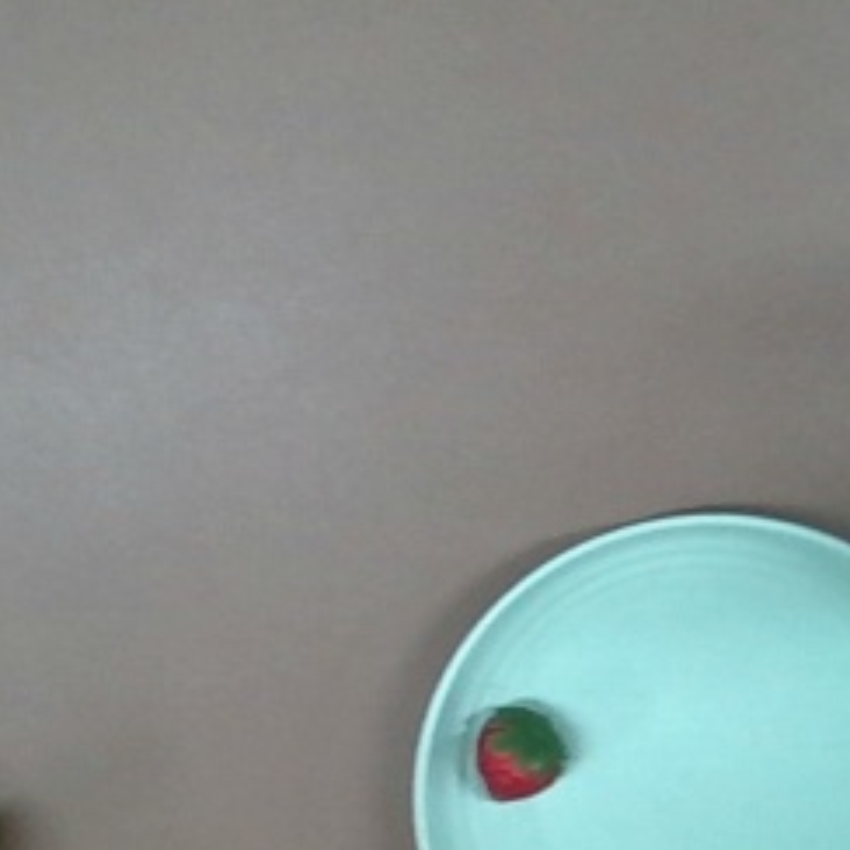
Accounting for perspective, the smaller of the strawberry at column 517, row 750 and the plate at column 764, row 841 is the strawberry.
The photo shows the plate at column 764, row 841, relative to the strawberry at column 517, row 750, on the right.
